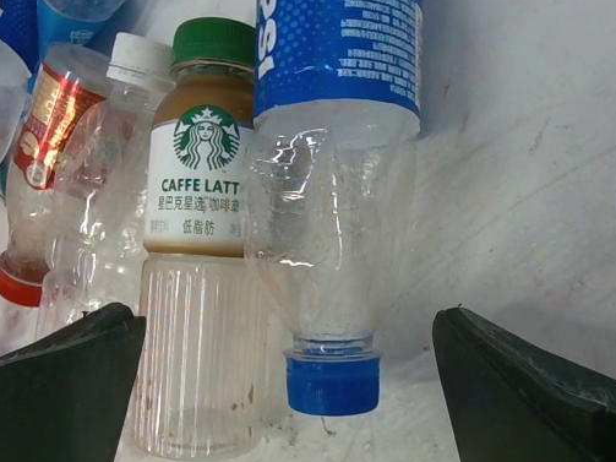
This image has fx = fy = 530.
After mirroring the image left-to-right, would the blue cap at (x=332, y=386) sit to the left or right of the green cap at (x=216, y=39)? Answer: Left
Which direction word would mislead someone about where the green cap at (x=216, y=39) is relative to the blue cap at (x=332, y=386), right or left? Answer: Right
